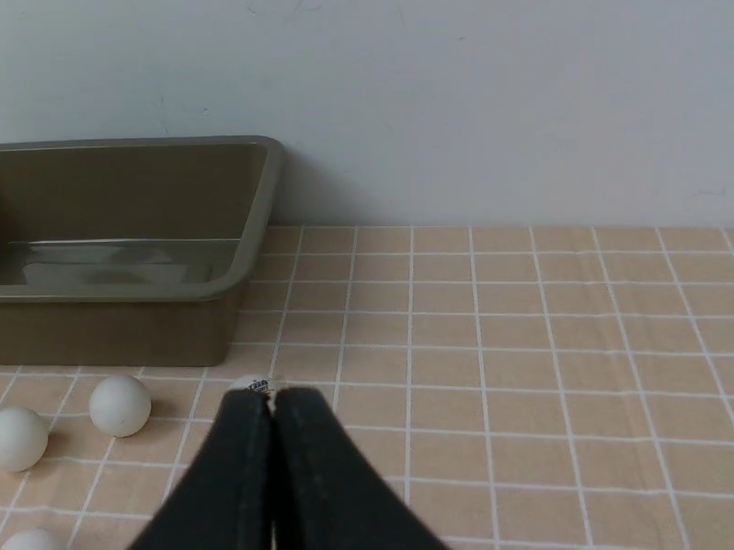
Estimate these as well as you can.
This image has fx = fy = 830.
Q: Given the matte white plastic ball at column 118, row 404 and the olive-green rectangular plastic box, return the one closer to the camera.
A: The matte white plastic ball
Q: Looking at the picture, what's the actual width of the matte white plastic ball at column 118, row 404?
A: 3.9 centimetres
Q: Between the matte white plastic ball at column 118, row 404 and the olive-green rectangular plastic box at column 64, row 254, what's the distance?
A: 25.2 centimetres
